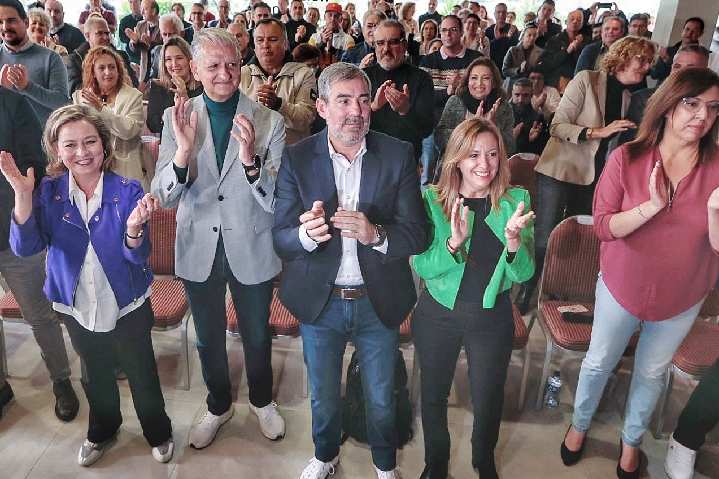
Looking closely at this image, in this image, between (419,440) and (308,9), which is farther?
(308,9)

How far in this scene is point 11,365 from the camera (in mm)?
2977

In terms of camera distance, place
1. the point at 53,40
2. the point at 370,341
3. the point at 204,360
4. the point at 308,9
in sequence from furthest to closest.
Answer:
the point at 308,9 → the point at 53,40 → the point at 204,360 → the point at 370,341

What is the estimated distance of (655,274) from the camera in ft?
6.91

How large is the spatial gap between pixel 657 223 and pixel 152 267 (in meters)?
2.44

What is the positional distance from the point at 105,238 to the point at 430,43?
5046mm

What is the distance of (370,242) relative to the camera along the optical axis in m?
1.76

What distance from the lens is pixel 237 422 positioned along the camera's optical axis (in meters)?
2.66

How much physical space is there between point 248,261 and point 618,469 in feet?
6.11

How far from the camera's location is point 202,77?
199 centimetres

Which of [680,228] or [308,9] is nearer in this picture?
[680,228]

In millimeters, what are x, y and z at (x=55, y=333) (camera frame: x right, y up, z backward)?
(-1463, -452, -2530)

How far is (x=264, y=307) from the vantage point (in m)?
2.31

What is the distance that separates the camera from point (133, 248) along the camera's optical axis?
195 centimetres

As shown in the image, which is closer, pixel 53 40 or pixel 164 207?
pixel 164 207

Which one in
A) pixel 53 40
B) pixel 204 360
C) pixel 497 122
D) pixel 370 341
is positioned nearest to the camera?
pixel 370 341

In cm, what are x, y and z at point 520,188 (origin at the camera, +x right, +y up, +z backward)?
(58, 19, -200)

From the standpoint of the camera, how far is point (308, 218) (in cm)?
166

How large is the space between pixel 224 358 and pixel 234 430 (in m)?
0.41

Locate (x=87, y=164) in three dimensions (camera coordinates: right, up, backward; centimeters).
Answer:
(-99, 27, -191)

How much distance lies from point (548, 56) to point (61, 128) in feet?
16.8

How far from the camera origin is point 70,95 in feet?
11.6

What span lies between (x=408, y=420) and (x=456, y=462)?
0.27 m
